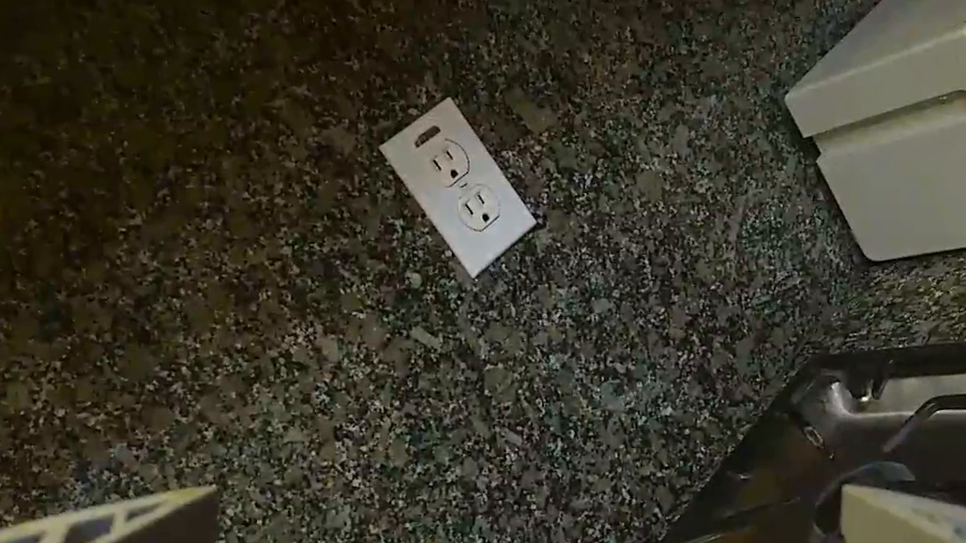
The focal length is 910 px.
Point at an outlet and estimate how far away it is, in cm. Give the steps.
Location: (440, 158)
Endpoints: (413, 122), (503, 251)
Size in the image = sqrt((503 - 413)^2 + (251 - 122)^2) = 157 px
Actual size ≈ 11.2 cm
Depth = focal length * actual size / size in the image = 910 * 11.2 / 157 = 64.9 cm
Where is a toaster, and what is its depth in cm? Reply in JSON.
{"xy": [965, 119], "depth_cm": 68.8}
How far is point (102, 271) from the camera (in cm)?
52.3
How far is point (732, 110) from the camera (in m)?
0.794
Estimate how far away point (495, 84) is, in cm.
67.6
